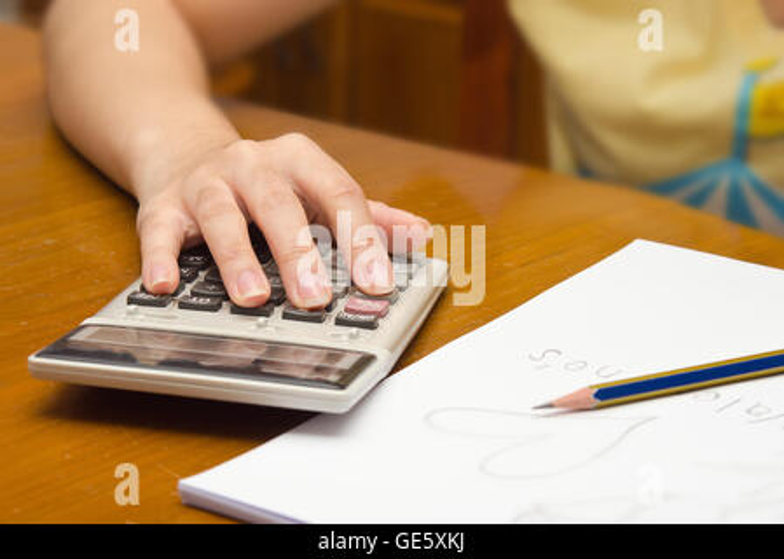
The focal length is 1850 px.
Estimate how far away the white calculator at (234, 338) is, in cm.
54.6
